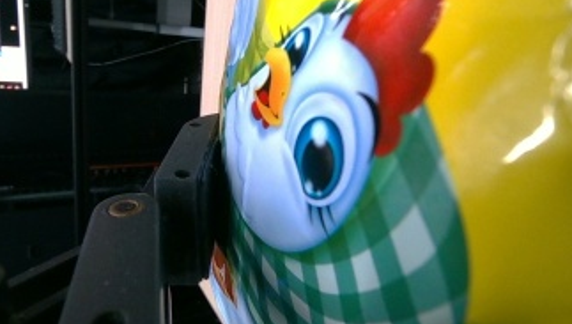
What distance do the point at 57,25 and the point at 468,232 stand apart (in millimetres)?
1752

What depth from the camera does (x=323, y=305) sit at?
0.069 m

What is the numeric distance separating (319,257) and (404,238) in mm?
17

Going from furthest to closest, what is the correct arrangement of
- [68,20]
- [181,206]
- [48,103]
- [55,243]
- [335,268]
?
[55,243]
[48,103]
[68,20]
[181,206]
[335,268]

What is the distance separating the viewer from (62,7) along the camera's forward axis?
4.359 ft

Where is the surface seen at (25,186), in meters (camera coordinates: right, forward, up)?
(-1.350, 1.939, -0.129)

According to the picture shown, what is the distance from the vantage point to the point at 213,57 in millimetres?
472

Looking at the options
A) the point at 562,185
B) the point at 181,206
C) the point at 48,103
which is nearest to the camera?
the point at 562,185

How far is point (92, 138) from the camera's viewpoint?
1.879 meters

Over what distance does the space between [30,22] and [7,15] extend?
0.101m

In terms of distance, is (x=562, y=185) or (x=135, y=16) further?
(x=135, y=16)

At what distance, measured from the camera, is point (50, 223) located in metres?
1.707

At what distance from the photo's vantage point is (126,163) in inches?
82.77

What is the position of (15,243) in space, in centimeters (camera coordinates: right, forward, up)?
(-119.4, 165.3, -35.9)

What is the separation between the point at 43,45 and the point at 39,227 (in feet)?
2.639

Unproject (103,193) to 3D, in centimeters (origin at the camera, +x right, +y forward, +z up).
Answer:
(-98.5, 204.3, -17.2)

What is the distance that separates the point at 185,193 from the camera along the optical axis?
0.088 meters

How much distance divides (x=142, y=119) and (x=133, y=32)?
16.72 inches

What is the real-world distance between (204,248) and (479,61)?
7.0 cm

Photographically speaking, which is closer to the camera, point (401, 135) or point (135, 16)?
point (401, 135)

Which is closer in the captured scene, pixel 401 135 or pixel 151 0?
pixel 401 135

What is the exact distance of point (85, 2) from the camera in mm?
1077

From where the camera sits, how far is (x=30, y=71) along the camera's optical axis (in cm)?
147.3
